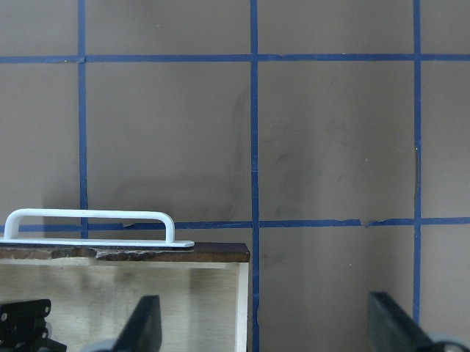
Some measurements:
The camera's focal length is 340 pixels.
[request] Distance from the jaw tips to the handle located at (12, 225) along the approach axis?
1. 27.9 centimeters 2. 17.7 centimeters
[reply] 2
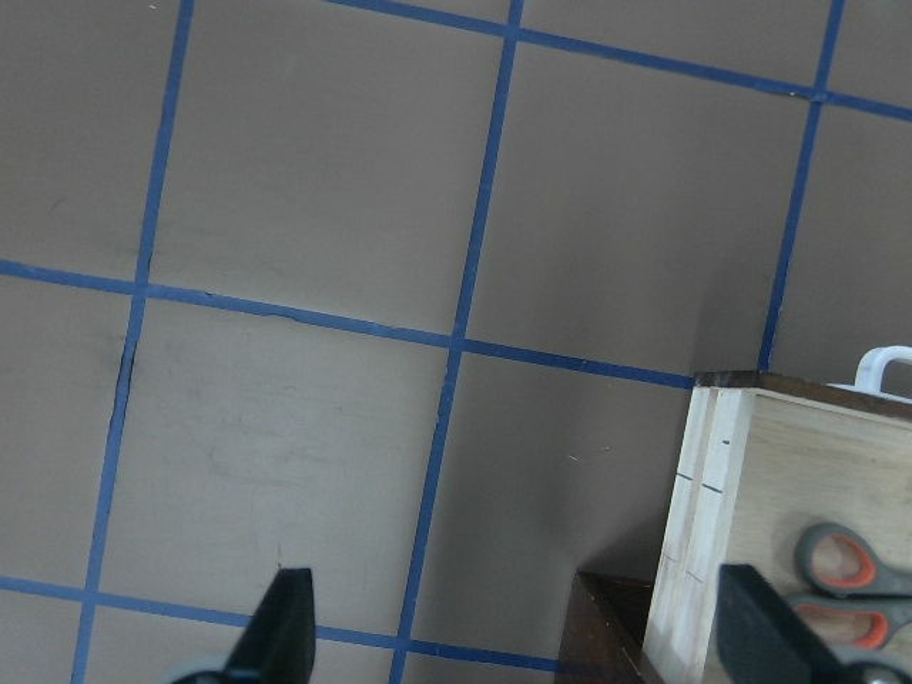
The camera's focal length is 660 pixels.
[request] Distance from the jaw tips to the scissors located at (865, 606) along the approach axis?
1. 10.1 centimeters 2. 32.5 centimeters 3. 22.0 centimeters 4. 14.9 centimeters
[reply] 3
